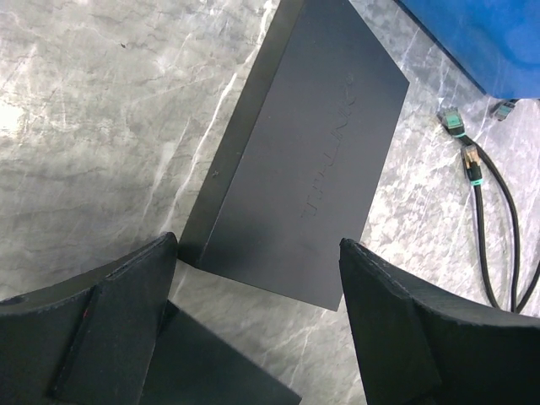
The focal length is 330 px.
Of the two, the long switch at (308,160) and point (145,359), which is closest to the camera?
point (145,359)

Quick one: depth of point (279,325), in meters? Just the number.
0.201

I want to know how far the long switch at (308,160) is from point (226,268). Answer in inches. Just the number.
2.6

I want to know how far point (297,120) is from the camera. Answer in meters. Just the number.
0.159

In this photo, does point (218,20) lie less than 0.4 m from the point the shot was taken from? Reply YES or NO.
YES

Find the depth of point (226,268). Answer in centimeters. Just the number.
14.0

